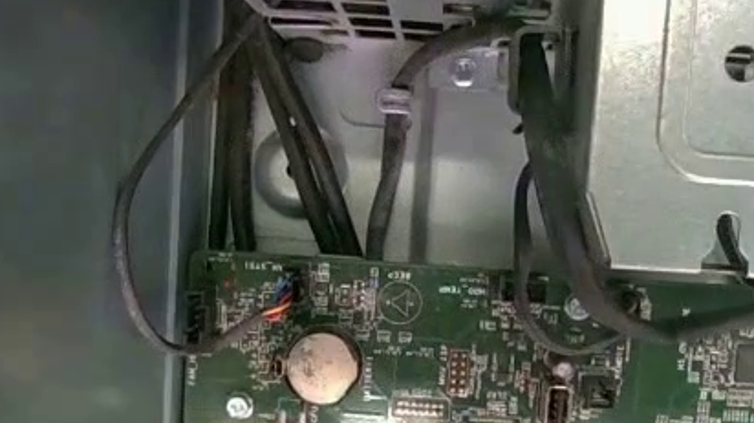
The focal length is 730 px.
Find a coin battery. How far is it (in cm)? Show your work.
Position in the image: (321, 363)
Edges: (294, 393), (351, 336)
Span in pixels = sqrt((351 - 294)^2 + (393 - 336)^2) = 81 px
True span ≈ 2.3 cm
Distance from the camera = focal length * true span / span in pixels = 730 * 2.3 / 81 = 20.7 cm
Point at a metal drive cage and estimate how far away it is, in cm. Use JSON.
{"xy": [736, 39], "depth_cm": 12.1}
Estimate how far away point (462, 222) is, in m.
0.222
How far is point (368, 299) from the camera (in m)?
0.210
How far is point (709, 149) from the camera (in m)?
0.123
